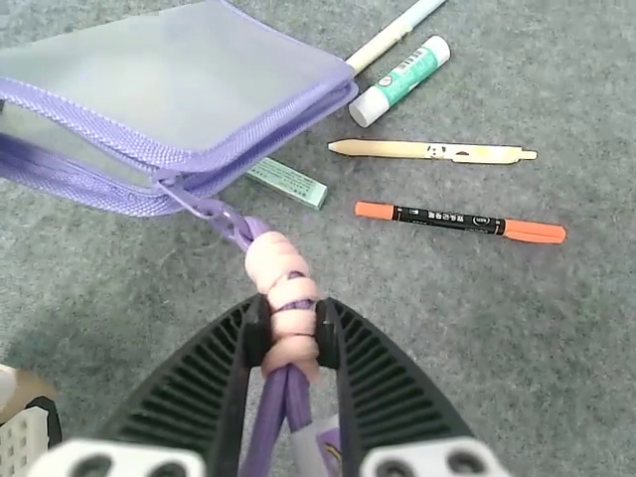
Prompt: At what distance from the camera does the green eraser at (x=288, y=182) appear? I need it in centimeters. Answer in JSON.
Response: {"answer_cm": 30.7}

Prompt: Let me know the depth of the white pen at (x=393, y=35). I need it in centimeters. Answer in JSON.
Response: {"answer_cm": 34.7}

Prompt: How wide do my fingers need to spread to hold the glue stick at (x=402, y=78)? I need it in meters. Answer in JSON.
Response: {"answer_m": 0.020}

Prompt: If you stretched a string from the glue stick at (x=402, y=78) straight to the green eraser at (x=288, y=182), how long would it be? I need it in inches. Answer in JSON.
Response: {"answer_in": 4.5}

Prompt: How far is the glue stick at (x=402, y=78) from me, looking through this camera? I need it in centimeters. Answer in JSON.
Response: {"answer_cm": 32.6}

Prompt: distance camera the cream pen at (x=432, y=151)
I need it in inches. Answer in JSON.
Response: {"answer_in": 12.7}

